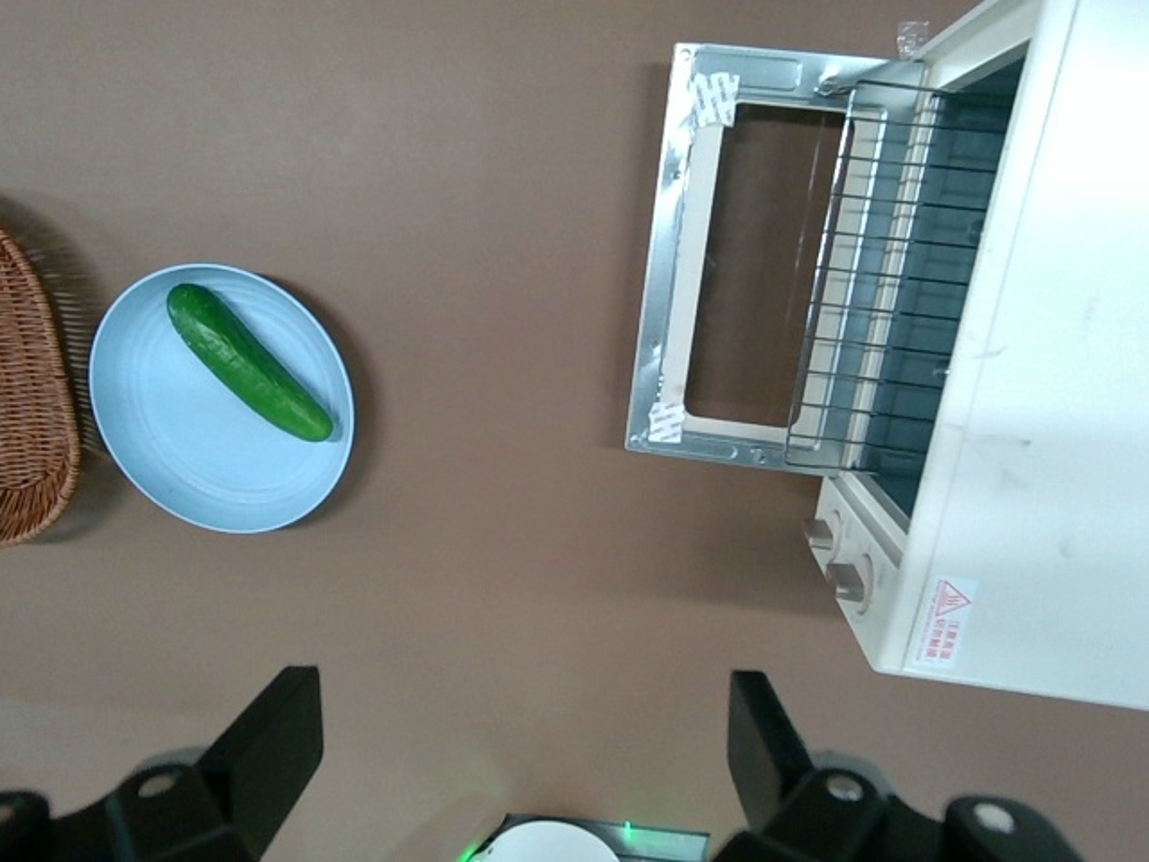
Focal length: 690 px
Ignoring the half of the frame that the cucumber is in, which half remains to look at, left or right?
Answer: right
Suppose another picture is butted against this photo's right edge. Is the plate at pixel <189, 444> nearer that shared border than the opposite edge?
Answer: no
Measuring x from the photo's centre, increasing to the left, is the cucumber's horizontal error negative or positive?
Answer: positive
